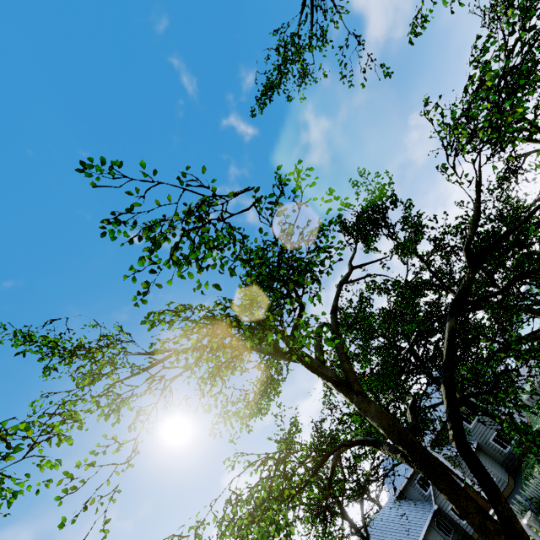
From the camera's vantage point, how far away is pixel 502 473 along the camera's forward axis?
2436cm

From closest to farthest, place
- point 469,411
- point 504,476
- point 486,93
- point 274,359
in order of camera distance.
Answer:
point 486,93
point 274,359
point 504,476
point 469,411

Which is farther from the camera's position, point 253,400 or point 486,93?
point 253,400

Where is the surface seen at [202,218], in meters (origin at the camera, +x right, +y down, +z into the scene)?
(-1.13, -0.86, 4.56)

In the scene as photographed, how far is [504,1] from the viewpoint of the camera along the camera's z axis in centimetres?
1731

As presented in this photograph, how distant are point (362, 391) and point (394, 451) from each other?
4.24ft

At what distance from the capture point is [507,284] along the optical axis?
4.48 metres

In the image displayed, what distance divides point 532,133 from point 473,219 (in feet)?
8.16

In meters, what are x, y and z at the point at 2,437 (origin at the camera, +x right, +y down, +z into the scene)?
(-5.92, 3.70, 5.97)

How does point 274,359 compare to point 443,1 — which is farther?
point 443,1

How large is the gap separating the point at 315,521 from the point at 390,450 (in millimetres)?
3973

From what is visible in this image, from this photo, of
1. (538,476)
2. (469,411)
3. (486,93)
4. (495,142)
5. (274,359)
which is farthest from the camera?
(469,411)

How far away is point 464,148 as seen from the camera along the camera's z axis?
5.00 meters

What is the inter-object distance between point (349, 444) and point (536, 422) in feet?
117

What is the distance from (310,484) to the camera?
10070mm

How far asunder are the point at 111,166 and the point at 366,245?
10.1 m

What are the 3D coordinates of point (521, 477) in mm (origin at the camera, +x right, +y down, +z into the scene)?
(21382, 17585, 22922)

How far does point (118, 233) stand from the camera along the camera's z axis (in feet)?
14.9

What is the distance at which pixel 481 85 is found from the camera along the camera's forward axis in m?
4.36

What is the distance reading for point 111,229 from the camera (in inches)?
164

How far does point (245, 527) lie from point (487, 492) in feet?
13.0

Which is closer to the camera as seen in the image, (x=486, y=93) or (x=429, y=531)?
(x=486, y=93)

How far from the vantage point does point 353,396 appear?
5.76 metres
